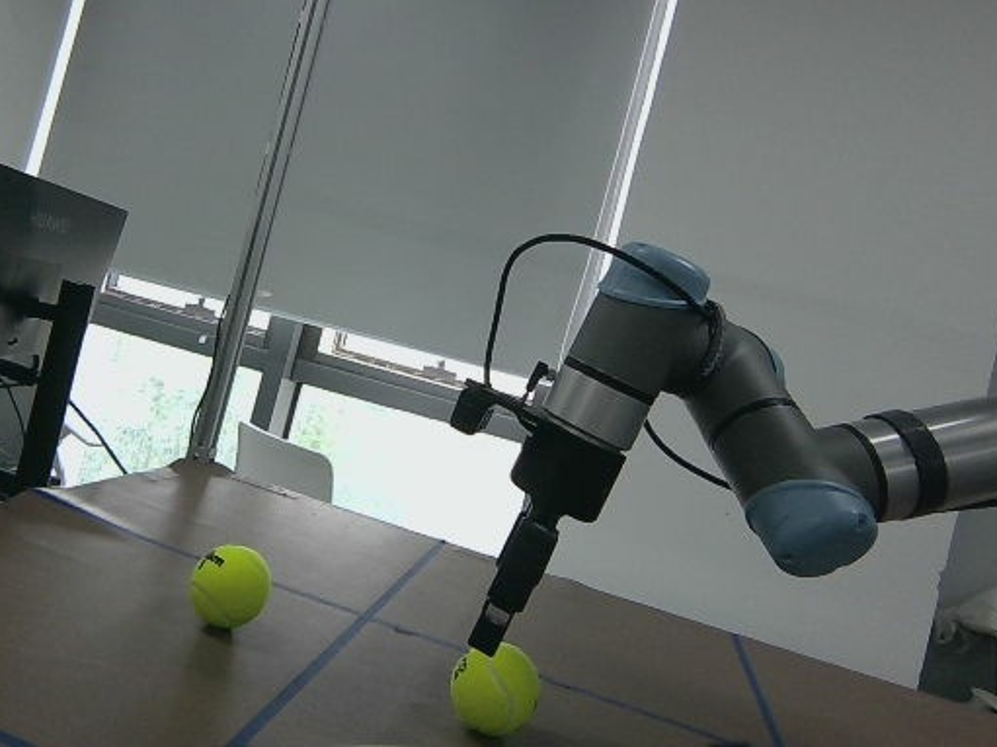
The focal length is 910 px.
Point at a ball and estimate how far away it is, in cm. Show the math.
Position in the image: (494, 689)
Edges: (451, 689), (539, 689)
Apparent span = 539 - 451 = 88 px
Real span ≈ 6.7 cm
Depth = focal length · real span / apparent span = 910 · 6.7 / 88 = 69.3 cm
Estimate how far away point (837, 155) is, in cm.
230.1
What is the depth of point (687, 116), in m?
2.378
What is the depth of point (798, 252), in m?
2.299
